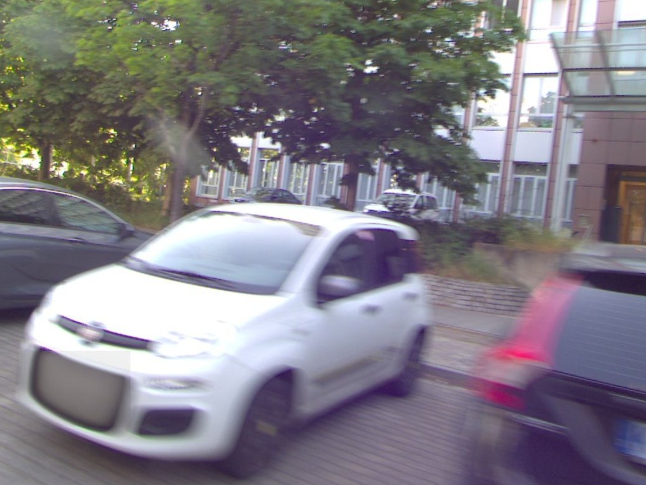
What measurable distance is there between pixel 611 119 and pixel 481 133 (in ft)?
25.3

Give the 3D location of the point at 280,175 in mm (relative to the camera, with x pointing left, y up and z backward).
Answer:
(2132, 3261, -31518)

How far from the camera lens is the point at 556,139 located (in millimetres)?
24611

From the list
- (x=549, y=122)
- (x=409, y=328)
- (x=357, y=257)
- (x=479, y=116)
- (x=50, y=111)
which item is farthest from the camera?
(x=479, y=116)

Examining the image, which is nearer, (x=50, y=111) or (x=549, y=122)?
(x=50, y=111)

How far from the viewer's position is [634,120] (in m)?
18.4

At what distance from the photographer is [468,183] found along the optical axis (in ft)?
45.8

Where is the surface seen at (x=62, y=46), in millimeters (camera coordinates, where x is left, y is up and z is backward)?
(6801, 4930, -16116)

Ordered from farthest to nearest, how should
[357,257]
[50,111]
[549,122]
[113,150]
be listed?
[549,122] > [113,150] > [50,111] > [357,257]

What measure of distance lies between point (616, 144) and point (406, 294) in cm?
1605

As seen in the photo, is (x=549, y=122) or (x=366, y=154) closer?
(x=366, y=154)

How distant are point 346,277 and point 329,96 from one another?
7.90 meters

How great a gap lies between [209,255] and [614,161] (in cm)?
1748

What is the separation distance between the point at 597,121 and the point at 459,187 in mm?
7272

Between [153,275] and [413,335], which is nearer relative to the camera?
[153,275]

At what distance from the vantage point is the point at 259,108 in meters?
16.7

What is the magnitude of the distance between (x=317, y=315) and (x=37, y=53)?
14348 mm

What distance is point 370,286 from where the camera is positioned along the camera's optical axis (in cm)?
464

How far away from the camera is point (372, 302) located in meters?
4.61

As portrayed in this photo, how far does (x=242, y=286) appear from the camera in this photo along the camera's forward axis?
382 cm

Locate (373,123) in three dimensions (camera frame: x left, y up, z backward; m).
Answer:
(-1.06, 2.42, -13.02)

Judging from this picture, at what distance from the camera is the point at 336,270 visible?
4568 millimetres

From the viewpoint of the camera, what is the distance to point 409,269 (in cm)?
533
